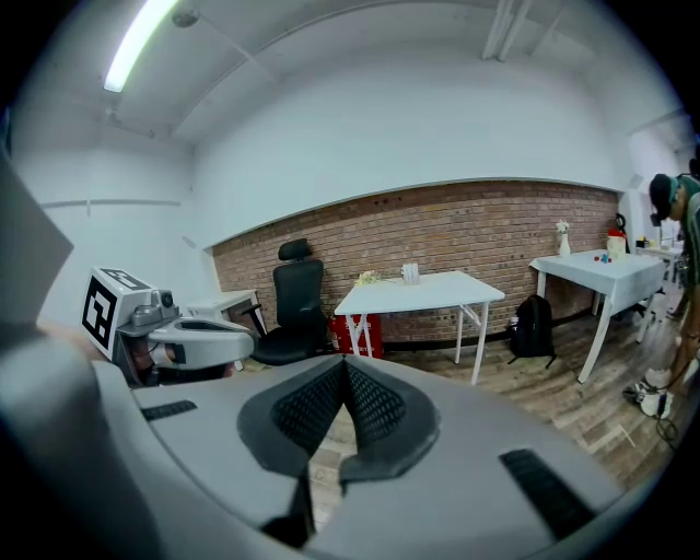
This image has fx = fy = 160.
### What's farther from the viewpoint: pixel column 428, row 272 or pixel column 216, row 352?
Pixel column 428, row 272.

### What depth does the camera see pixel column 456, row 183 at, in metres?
1.09 metres.

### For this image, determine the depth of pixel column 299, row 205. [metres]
1.33 metres.

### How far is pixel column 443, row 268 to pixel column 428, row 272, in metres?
0.13 metres.

